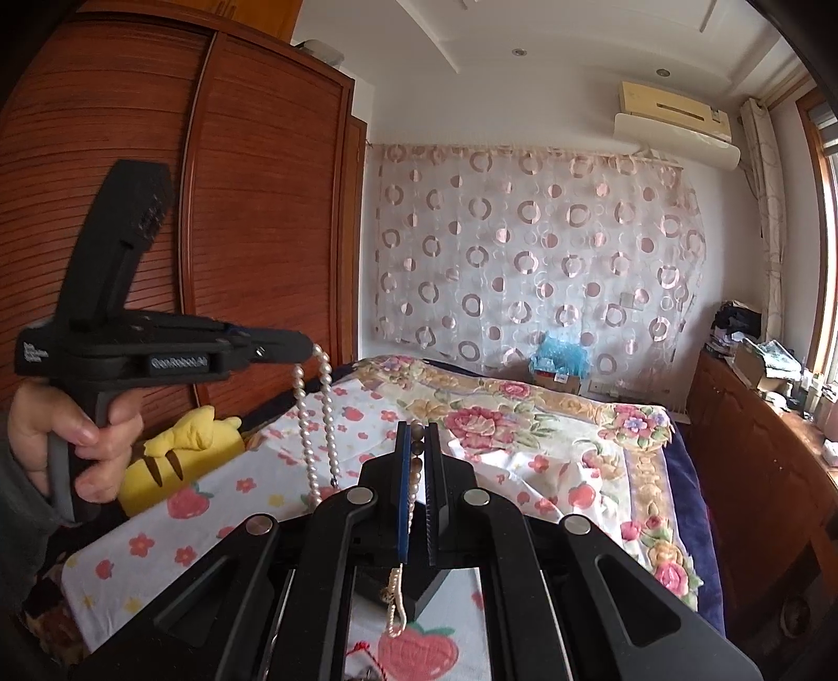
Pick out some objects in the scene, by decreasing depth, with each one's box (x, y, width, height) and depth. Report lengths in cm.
1. patterned sheer curtain: [371, 145, 334, 256]; 194.7 cm
2. blue plastic bag: [530, 335, 59, 44]; 188.3 cm
3. cardboard box: [533, 371, 48, 24]; 170.6 cm
4. floral bedspread: [61, 356, 640, 325]; 95.2 cm
5. wooden cabinet: [181, 35, 168, 379]; 83.4 cm
6. yellow plush toy: [118, 405, 127, 112]; 57.2 cm

